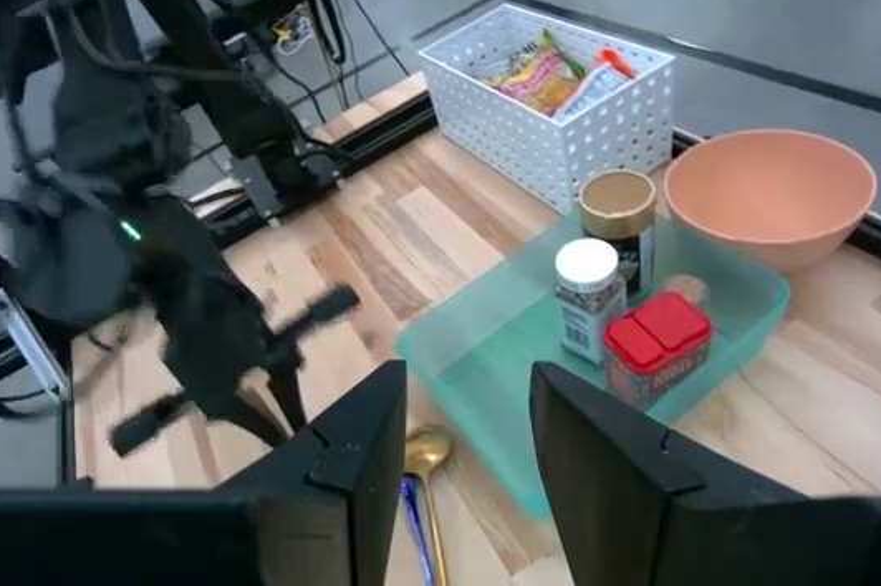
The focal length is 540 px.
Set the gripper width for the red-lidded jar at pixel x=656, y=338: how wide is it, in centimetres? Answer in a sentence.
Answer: In reality, the red-lidded jar at pixel x=656, y=338 is 8.1 centimeters wide.
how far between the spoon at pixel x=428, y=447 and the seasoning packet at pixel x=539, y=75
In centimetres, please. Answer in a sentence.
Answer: Going straight from the spoon at pixel x=428, y=447 to the seasoning packet at pixel x=539, y=75 covers 44.6 centimeters.
